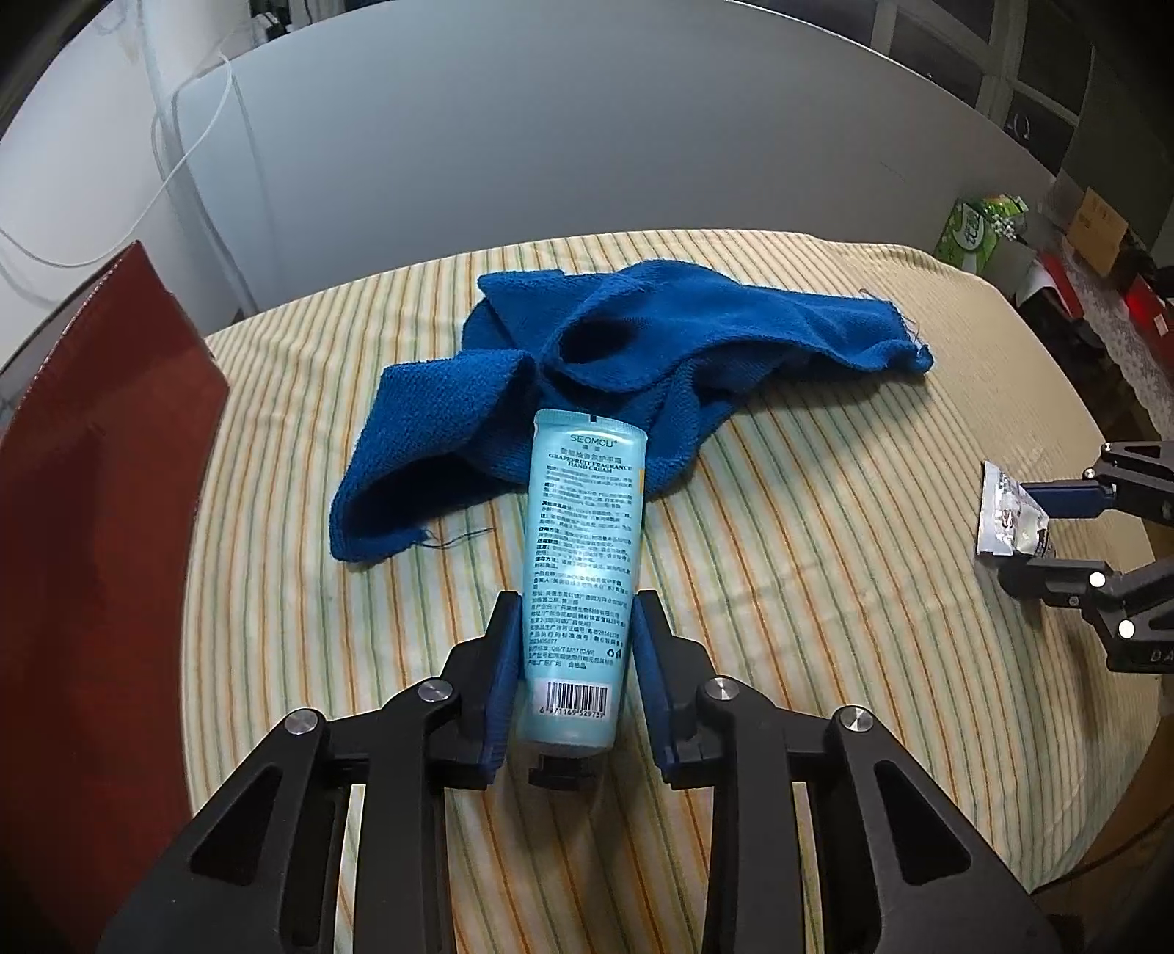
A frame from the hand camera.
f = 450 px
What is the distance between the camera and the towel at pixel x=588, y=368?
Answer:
About 14.6 cm
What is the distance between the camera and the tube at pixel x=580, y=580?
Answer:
About 11.4 cm
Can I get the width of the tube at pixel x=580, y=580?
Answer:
About 3.0 cm
